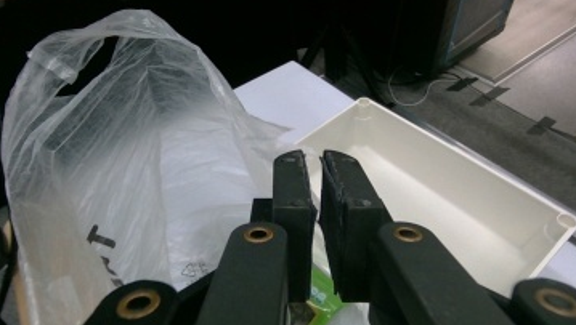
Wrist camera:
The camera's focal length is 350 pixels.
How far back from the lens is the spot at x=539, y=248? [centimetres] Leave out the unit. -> 37.2
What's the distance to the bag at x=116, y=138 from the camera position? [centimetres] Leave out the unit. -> 30.8
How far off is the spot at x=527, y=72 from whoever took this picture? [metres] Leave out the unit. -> 1.688
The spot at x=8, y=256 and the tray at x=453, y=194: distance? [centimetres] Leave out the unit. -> 60.9
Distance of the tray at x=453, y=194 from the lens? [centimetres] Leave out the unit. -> 45.4
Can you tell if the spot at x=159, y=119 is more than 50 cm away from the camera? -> No
